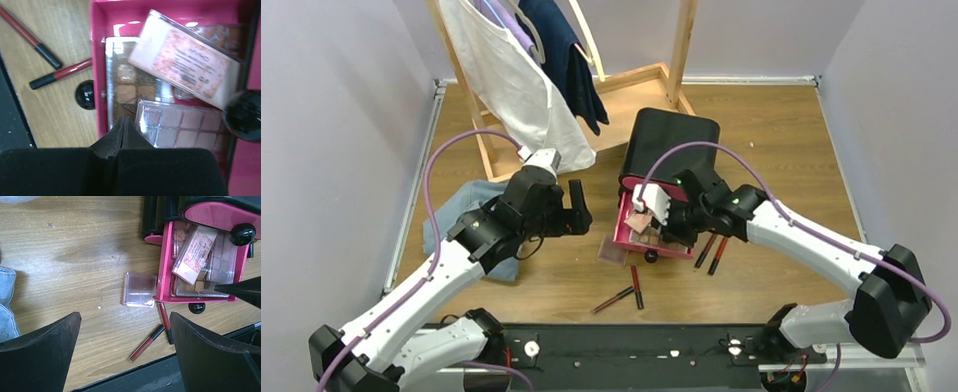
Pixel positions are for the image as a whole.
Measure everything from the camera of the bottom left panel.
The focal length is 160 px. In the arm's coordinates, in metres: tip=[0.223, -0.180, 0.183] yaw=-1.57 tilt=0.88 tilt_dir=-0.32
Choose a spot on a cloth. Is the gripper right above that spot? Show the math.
Cloth: pixel (6, 302)
Spot straight below the gripper: (97, 301)
Error right in the picture ≈ -0.135 m
Error up in the picture ≈ 0.006 m
Picture right, in the arm's axes = (cos(yaw), sin(yaw)) = (cos(-1.57), sin(-1.57)) = (0.001, -1.000)
Picture up, in the arm's axes = (-sin(yaw), cos(yaw)) = (1.000, 0.001)
Move = error right · picture right + error up · picture up = -0.135 · (0.001, -1.000) + 0.006 · (1.000, 0.001) = (0.006, 0.135) m
Goal = tip + move = (0.223, -0.180) + (0.006, 0.135) = (0.229, -0.045) m
Length of the move = √(0.006² + 0.135²) = 0.135 m
Lined up (within 0.02 m)? 0.135 ≥ 0.02, so no
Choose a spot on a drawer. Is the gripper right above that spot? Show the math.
Drawer: pixel (163, 262)
Spot straight below the gripper: (97, 301)
Error right in the picture ≈ 0.088 m
Error up in the picture ≈ 0.065 m
Picture right, in the arm's axes = (cos(yaw), sin(yaw)) = (cos(-1.57), sin(-1.57)) = (0.001, -1.000)
Picture up, in the arm's axes = (-sin(yaw), cos(yaw)) = (1.000, 0.001)
Move = error right · picture right + error up · picture up = 0.088 · (0.001, -1.000) + 0.065 · (1.000, 0.001) = (0.065, -0.088) m
Goal = tip + move = (0.223, -0.180) + (0.065, -0.088) = (0.288, -0.268) m
Length of the move = √(0.065² + (-0.088)²) = 0.109 m
Lined up (within 0.02 m)? 0.109 ≥ 0.02, so no
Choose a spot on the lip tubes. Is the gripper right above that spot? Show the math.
Lip tubes: pixel (146, 344)
Spot straight below the gripper: (97, 301)
Error right in the picture ≈ 0.101 m
Error up in the picture ≈ -0.095 m
Picture right, in the arm's axes = (cos(yaw), sin(yaw)) = (cos(-1.57), sin(-1.57)) = (0.001, -1.000)
Picture up, in the arm's axes = (-sin(yaw), cos(yaw)) = (1.000, 0.001)
Move = error right · picture right + error up · picture up = 0.101 · (0.001, -1.000) + (-0.095) · (1.000, 0.001) = (-0.095, -0.101) m
Goal = tip + move = (0.223, -0.180) + (-0.095, -0.101) = (0.128, -0.281) m
Length of the move = √((-0.095)² + (-0.101)²) = 0.139 m
Lined up (within 0.02 m)? 0.139 ≥ 0.02, so no
